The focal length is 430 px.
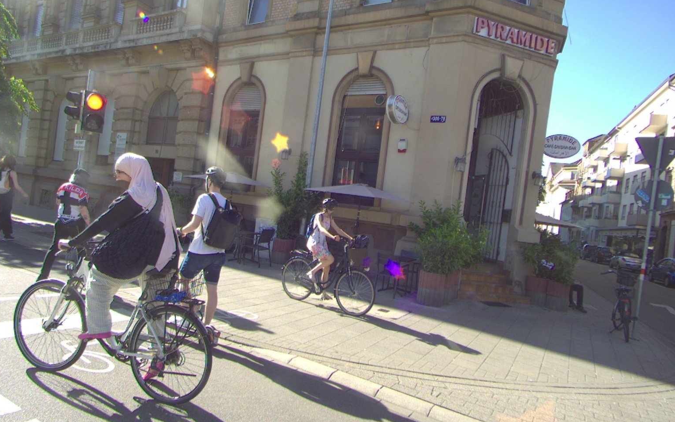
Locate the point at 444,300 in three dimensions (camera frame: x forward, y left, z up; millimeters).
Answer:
(8447, -2051, -1660)

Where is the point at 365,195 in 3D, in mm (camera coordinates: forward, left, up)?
(9585, -608, 333)

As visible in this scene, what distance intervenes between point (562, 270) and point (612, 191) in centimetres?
5175

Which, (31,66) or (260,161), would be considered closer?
(260,161)

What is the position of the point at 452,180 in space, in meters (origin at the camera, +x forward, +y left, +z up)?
(9.91, -2.60, 0.65)

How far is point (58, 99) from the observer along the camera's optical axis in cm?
1881

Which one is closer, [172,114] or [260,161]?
[260,161]

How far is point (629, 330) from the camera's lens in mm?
7691

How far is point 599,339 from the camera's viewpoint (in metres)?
7.81

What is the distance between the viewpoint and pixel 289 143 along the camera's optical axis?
12.1 meters

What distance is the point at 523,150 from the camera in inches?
419

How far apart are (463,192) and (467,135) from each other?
1.24 meters

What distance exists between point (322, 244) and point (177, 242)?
165 inches

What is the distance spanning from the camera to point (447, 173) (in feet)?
32.4

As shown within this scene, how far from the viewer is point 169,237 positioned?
3.20m

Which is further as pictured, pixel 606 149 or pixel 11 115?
pixel 606 149

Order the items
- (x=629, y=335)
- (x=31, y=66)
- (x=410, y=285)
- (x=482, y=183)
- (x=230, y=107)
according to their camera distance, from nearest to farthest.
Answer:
(x=629, y=335) → (x=410, y=285) → (x=482, y=183) → (x=230, y=107) → (x=31, y=66)

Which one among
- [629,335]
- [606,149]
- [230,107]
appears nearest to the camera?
[629,335]

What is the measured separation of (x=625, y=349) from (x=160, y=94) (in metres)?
15.3

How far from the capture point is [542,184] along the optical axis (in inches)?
413

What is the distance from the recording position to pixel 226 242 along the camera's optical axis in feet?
15.1

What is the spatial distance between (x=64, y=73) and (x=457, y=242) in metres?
18.1

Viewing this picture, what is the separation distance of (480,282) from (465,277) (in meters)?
0.37
